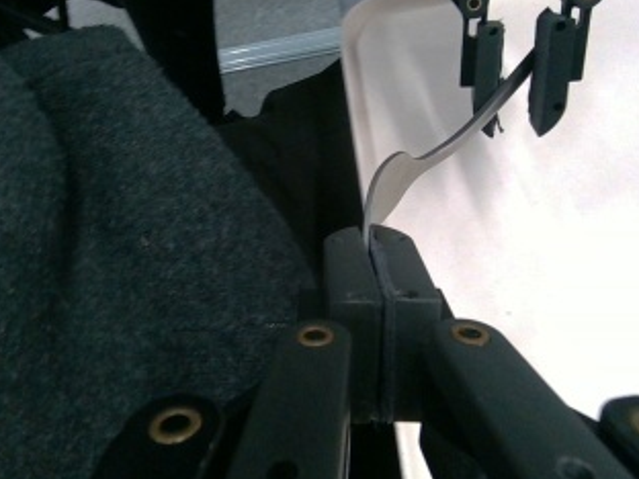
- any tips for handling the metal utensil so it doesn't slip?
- grip it firmly by a flat part and move it slowly so it doesn't twist or drop.
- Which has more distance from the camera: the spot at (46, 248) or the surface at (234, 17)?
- The surface at (234, 17) is further.
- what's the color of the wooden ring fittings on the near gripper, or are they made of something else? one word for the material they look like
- metal
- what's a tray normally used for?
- holding or carrying items
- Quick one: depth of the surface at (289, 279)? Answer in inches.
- The camera is 8.8 inches from the surface at (289, 279).
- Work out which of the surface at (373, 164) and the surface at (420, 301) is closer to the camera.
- The surface at (420, 301) is nearer the lens.
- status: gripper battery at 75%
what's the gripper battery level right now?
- 75%
